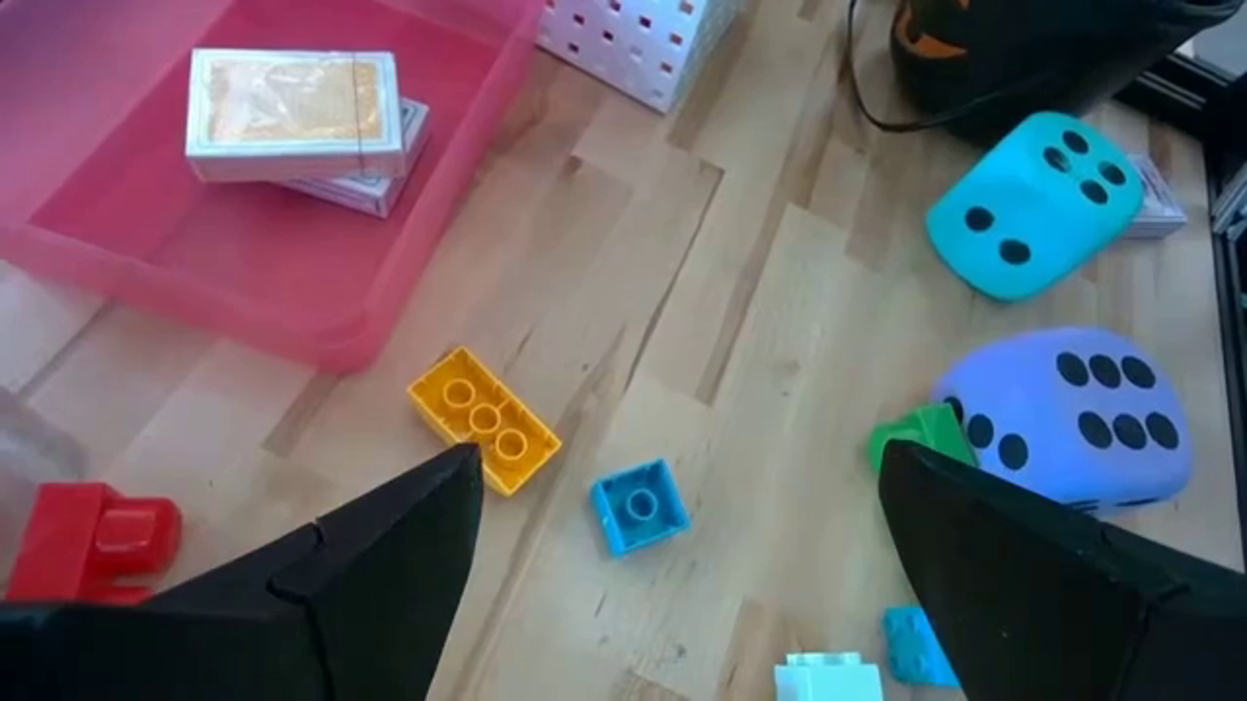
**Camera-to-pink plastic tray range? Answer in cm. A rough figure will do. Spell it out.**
Twenty-nine centimetres.

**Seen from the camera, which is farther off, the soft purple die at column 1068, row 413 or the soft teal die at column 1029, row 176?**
The soft teal die.

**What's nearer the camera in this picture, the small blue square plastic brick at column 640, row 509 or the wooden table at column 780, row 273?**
The small blue square plastic brick.

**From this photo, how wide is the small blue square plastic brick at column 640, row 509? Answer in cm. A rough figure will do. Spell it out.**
Four centimetres.

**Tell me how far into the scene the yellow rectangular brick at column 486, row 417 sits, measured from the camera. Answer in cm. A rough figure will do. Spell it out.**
Twenty-eight centimetres.

